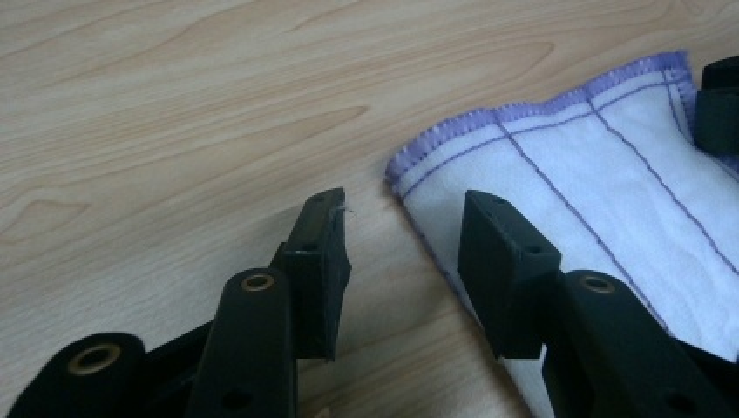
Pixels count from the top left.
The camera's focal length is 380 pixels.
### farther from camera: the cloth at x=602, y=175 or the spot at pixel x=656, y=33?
spot at pixel x=656, y=33

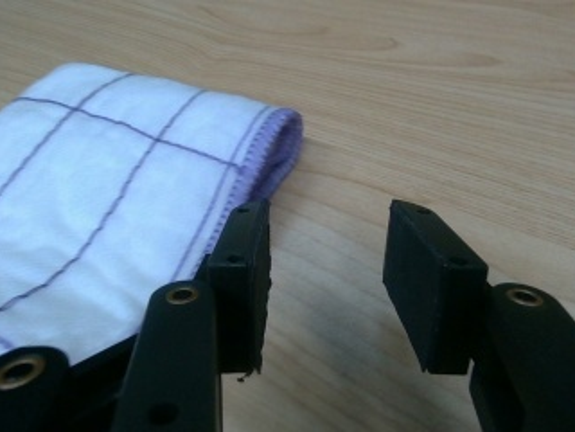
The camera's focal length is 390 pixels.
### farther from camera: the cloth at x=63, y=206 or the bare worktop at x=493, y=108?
bare worktop

